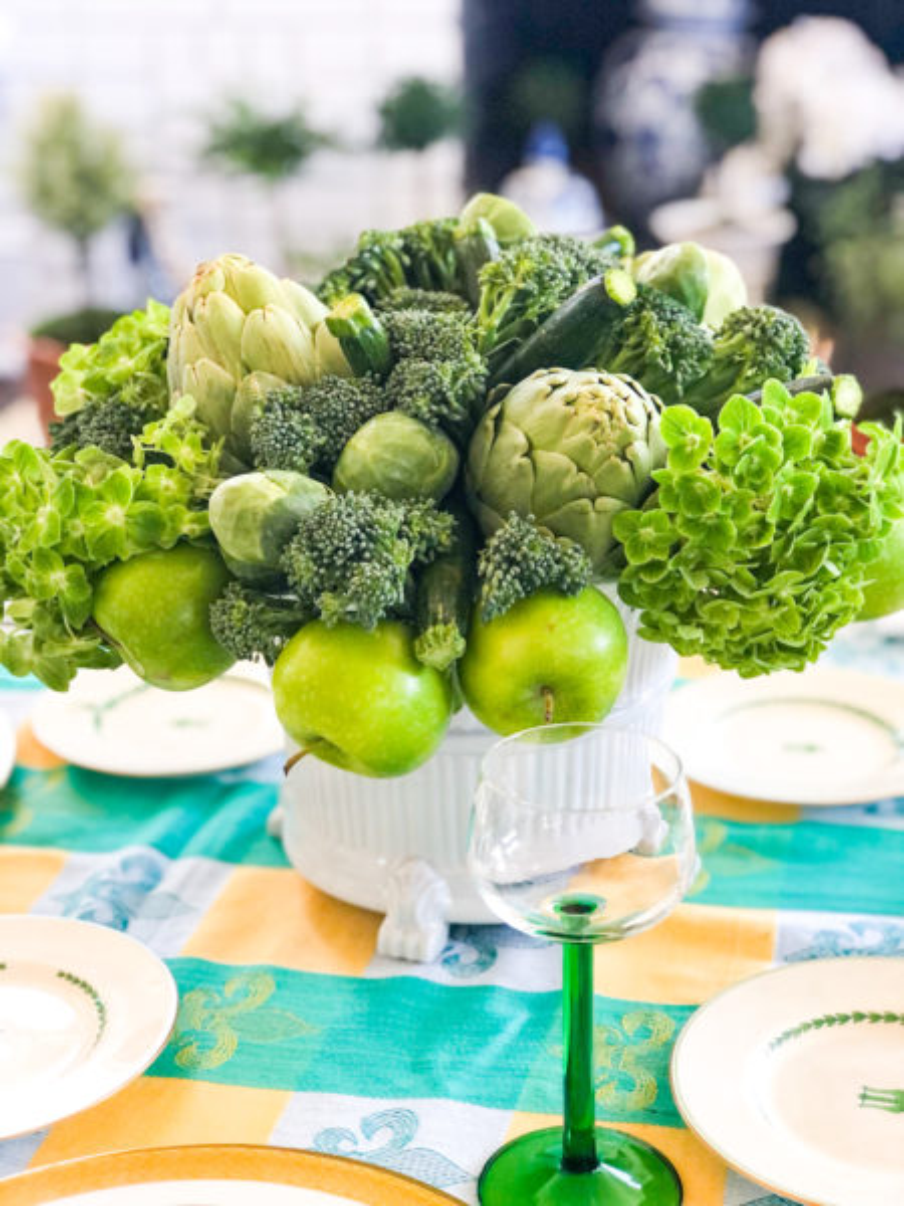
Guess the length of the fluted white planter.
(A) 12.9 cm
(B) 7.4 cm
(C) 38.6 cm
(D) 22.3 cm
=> (D)
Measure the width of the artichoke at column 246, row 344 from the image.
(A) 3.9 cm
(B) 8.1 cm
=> (B)
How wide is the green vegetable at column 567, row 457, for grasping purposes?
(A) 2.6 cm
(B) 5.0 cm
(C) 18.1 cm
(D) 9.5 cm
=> (D)
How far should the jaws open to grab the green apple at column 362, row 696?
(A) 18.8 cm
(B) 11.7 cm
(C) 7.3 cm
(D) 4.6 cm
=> (C)
